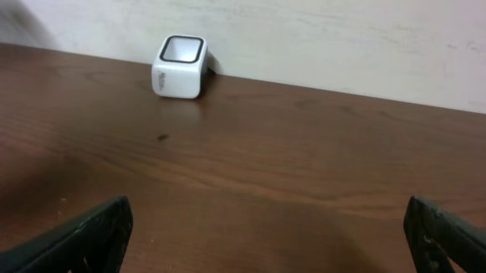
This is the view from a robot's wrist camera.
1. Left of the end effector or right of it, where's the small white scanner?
For the small white scanner, it's left.
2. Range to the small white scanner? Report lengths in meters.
Estimated at 0.482 m.
